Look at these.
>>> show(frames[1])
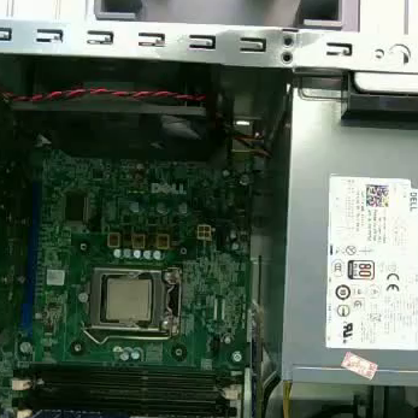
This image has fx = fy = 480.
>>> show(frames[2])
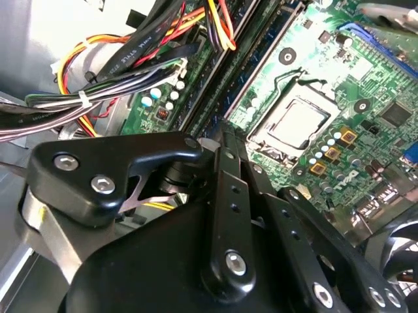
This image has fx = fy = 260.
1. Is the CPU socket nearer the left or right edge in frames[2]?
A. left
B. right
B.
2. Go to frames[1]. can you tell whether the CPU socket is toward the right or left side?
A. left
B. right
A.
